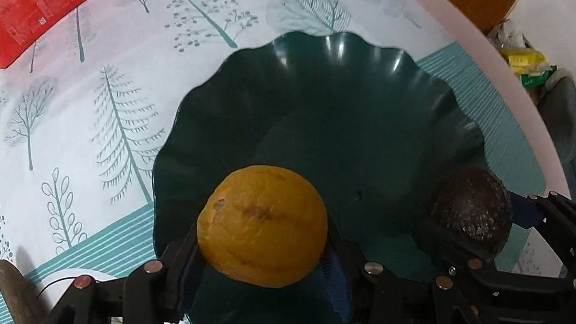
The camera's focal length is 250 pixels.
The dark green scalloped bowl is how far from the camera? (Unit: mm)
167 millimeters
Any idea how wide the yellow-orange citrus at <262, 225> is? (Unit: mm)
49 millimeters
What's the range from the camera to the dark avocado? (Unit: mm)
90 millimeters
